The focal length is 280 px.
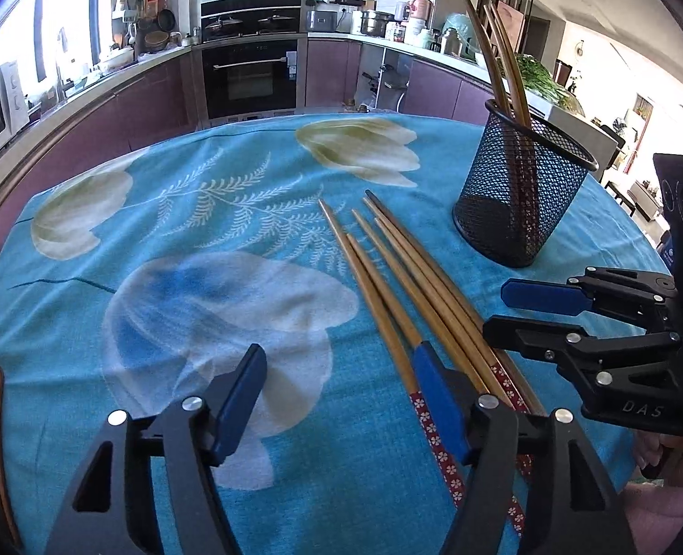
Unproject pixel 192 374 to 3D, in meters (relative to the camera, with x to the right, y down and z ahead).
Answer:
(-0.070, 0.046, 0.112)

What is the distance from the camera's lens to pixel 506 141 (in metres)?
0.131

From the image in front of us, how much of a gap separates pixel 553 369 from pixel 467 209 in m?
0.127

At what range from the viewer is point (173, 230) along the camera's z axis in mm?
166

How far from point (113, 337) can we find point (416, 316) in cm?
17.1

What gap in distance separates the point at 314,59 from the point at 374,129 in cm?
215.0

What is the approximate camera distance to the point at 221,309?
0.137 meters

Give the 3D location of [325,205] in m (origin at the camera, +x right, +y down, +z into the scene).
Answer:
(-0.012, -0.052, 0.196)

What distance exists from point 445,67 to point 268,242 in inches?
46.01

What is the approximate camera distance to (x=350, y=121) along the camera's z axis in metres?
0.269

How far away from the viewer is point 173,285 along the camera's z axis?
141 millimetres

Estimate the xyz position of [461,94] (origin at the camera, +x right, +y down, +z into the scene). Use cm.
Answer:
(45.4, -69.2, 81.6)

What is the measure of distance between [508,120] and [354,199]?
4.89 inches

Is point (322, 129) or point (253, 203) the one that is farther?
point (322, 129)

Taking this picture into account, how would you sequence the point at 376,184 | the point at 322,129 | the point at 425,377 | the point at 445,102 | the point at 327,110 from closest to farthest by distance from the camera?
the point at 425,377, the point at 376,184, the point at 322,129, the point at 445,102, the point at 327,110

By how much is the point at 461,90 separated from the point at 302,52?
5.049 feet

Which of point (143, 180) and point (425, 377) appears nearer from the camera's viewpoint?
point (425, 377)

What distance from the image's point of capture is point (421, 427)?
0.108 metres

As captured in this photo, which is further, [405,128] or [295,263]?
[405,128]

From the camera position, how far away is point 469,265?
0.571ft

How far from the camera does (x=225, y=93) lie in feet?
5.738

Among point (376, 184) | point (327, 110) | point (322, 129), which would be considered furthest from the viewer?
point (327, 110)

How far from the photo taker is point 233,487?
0.275 feet
